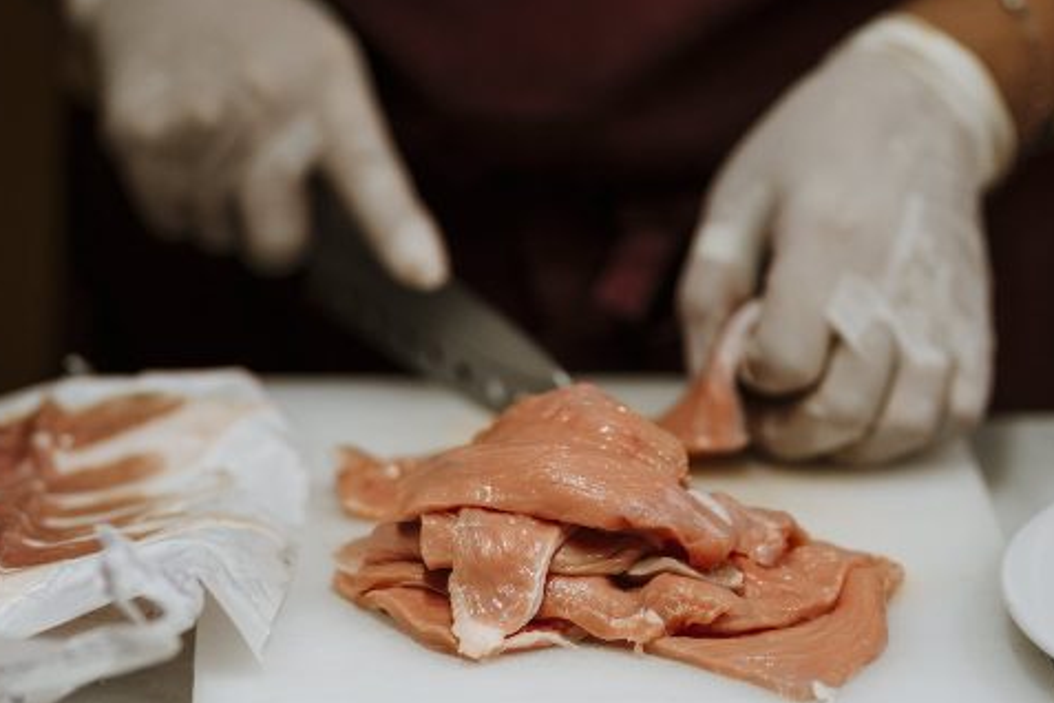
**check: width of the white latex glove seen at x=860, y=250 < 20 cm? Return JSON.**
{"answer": true}

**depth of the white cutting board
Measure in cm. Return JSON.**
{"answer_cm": 106}

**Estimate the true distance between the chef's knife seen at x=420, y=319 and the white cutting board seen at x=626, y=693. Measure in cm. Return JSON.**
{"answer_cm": 30}

